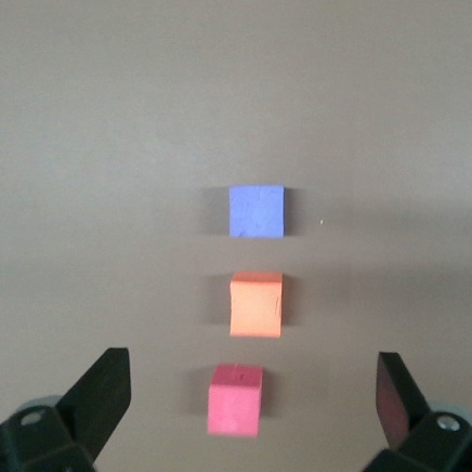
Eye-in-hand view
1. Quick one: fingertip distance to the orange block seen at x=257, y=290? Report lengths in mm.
324
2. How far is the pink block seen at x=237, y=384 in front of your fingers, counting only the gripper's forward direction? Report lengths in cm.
32.3
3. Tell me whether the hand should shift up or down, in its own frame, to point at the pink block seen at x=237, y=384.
down
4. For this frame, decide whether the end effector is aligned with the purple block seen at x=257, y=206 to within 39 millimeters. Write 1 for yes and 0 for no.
0
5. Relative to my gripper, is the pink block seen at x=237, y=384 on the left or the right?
left
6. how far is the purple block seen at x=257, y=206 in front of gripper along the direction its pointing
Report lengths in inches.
12.5
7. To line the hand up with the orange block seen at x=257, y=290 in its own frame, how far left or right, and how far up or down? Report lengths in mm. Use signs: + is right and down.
[-17, 52]
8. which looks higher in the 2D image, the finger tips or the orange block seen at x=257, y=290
the orange block seen at x=257, y=290
